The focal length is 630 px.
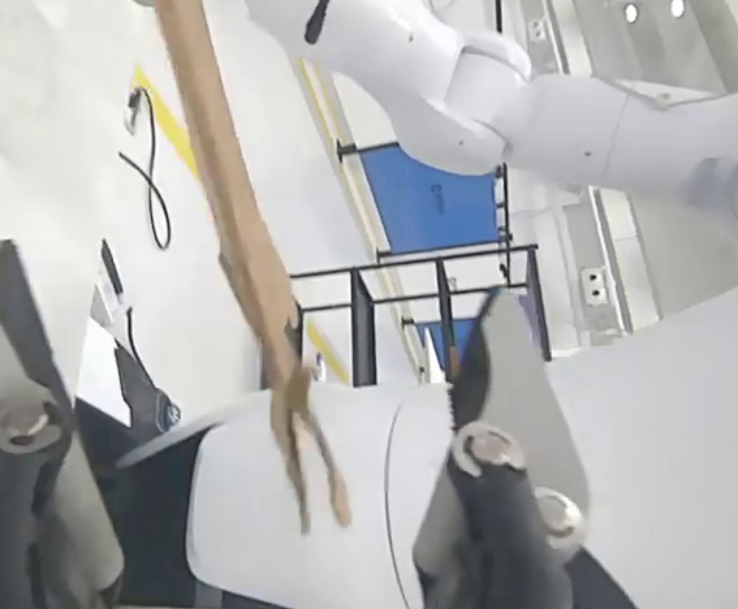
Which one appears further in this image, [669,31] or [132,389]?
[669,31]

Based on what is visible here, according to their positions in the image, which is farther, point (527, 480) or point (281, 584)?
point (281, 584)

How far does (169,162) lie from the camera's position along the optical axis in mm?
1921

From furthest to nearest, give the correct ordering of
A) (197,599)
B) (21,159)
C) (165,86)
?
1. (165,86)
2. (197,599)
3. (21,159)

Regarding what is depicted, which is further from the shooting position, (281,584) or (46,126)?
(281,584)

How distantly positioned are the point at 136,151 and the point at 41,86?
1.40 meters

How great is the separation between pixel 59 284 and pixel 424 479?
294 mm

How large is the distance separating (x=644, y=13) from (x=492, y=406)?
5887 millimetres

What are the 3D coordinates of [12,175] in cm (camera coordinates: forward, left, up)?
(36.7, 22.7, 8.3)

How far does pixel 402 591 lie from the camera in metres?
0.45

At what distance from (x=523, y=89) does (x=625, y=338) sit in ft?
0.67

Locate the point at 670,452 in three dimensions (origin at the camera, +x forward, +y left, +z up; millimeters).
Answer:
(395, -176, -87)

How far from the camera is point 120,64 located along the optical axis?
1.702 feet

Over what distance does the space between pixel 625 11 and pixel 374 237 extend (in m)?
2.83

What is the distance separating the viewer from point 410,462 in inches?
18.52

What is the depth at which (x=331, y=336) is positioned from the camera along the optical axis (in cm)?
333.5

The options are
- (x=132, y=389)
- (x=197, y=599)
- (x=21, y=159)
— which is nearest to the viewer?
(x=21, y=159)

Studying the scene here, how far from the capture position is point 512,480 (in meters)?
0.09

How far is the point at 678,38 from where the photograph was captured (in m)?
4.95

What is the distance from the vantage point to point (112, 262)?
1438mm

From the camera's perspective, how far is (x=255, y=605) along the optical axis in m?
0.52

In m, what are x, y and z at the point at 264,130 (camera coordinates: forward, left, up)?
(2.911, 0.490, 0.825)

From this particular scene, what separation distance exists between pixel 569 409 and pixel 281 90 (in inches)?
122.55
